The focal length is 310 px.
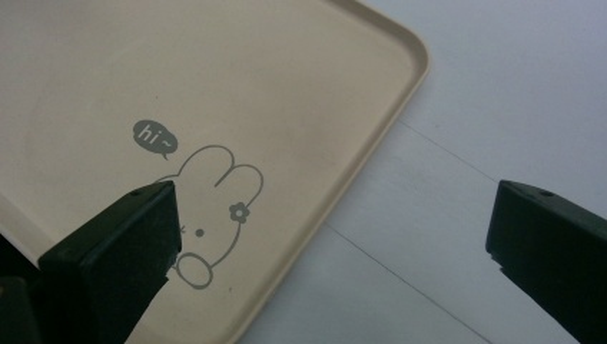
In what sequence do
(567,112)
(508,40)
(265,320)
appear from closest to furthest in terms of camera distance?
(265,320) → (567,112) → (508,40)

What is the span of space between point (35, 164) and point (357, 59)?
0.693ft

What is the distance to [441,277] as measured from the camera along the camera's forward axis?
16.7 centimetres

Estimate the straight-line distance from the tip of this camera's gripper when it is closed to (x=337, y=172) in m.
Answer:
0.076

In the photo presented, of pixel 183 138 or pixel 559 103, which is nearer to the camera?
pixel 183 138

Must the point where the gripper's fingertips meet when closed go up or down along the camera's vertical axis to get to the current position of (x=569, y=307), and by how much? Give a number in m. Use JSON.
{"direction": "down", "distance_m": 0.024}

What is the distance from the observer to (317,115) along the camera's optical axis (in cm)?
20.3

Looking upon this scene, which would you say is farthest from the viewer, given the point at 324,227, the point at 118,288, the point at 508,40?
the point at 508,40

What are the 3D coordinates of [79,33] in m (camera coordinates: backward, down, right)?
(-0.221, -0.099, -0.160)

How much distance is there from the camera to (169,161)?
0.182 metres

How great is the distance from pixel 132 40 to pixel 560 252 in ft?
0.855

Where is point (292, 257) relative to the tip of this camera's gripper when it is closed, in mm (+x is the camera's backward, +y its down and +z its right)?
(-47, 37, -14)

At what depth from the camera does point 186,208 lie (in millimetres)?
171

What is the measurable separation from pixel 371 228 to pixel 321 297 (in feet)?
0.152

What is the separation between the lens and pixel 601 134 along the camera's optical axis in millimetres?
217

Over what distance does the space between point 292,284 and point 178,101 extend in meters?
0.135

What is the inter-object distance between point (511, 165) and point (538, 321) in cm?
9.2

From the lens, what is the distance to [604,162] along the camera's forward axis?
207 millimetres

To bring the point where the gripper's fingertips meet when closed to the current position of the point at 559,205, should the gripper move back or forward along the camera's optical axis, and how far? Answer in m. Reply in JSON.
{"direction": "back", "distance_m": 0.039}

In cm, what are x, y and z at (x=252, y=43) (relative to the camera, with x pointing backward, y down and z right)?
(-22.5, -9.3, -3.6)

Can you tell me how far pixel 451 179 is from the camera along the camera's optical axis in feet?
0.631

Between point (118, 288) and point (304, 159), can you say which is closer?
point (118, 288)

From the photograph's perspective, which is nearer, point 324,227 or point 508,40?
point 324,227

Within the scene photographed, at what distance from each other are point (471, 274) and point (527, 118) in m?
0.124

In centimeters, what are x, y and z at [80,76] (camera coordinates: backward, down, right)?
(-20.4, -6.3, -14.7)

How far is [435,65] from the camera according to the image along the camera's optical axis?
23.1 centimetres

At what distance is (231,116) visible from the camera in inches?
7.83
